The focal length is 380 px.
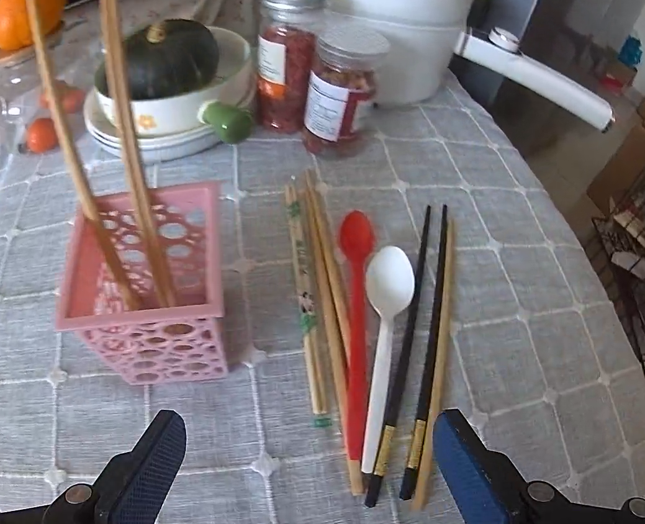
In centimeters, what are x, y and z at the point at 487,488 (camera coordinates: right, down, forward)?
(3.9, 5.0, 7.0)

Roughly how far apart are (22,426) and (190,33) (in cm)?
34.5

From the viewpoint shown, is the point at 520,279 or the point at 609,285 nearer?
the point at 520,279

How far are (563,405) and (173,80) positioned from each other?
1.349 feet

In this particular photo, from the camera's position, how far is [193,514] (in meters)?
0.177

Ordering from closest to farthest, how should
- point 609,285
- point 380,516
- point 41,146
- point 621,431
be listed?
point 380,516 < point 621,431 < point 41,146 < point 609,285

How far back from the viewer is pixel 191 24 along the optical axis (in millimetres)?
292

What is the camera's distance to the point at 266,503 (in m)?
0.187

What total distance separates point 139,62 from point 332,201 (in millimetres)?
211

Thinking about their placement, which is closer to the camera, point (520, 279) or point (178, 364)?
point (178, 364)

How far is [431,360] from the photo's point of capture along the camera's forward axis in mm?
249

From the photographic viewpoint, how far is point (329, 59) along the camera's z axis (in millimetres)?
270

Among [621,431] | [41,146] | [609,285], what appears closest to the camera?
[621,431]

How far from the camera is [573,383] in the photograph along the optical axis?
25.1 cm

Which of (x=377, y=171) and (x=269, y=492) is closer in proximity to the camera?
(x=269, y=492)

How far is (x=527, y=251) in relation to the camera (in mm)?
325

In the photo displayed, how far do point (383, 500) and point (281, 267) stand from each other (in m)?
0.178

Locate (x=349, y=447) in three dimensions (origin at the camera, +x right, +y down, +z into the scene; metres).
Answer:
(0.017, 0.109, 0.206)

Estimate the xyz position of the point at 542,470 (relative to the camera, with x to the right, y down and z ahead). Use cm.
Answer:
(16.1, 14.2, 20.9)

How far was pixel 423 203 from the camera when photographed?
1.109 ft

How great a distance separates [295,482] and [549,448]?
0.187m

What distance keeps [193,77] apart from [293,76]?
3.44 inches

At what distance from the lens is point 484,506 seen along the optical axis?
0.069 meters
